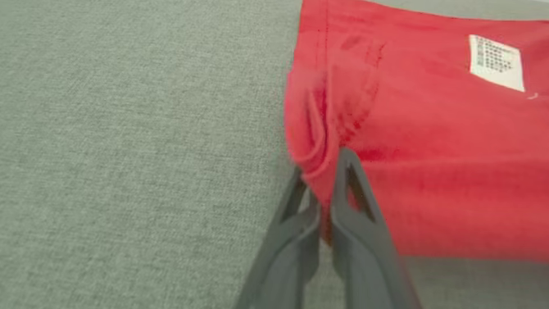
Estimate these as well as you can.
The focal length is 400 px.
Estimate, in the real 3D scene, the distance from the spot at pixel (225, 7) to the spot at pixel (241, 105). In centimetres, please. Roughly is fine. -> 11 cm
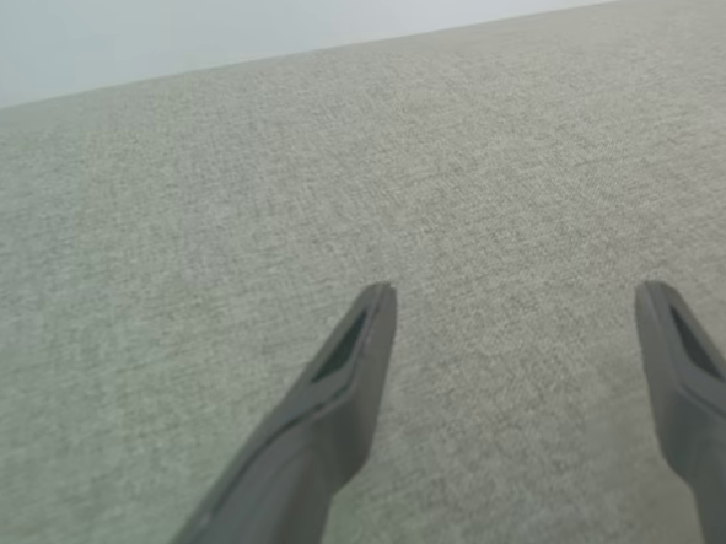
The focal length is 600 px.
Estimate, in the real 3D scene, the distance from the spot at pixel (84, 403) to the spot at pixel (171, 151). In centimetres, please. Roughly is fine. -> 10 cm
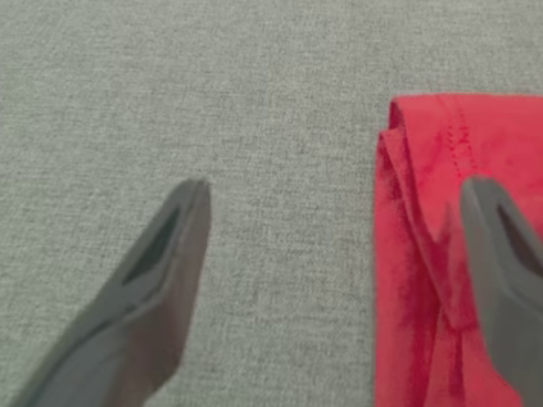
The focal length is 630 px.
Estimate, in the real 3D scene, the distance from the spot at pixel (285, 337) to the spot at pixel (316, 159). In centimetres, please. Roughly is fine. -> 6 cm
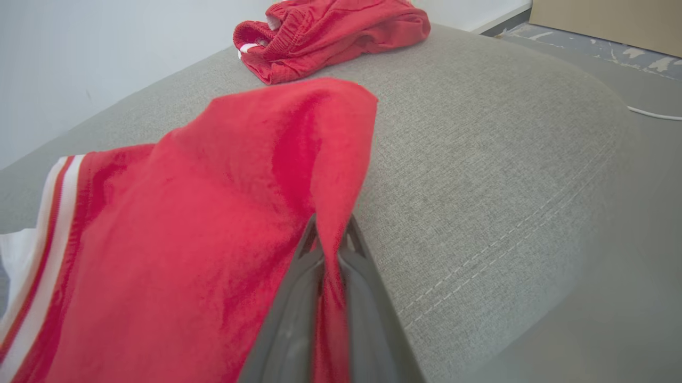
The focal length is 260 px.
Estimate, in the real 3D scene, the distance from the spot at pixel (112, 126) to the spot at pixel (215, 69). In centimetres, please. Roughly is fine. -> 13 cm
